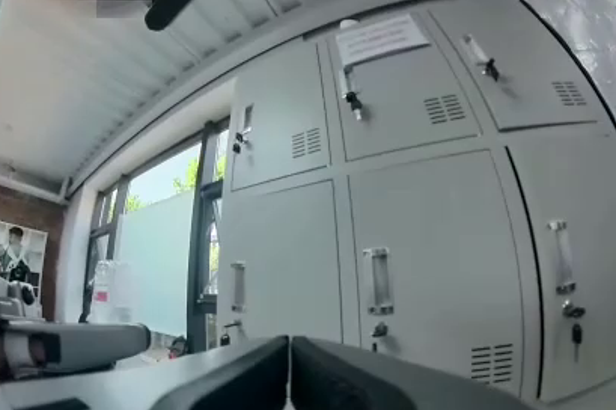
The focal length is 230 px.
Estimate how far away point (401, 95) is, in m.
0.406
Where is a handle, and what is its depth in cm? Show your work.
Position in the image: (375, 257)
Edges: (376, 247), (380, 313)
Size in the image = √((380 - 376)² + (313 - 247)²) = 66 px
True size ≈ 10.9 cm
Distance from the camera = focal length · true size / size in the image = 230 · 10.9 / 66 = 38.0 cm
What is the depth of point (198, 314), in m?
1.475
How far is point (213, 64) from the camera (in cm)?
147.0
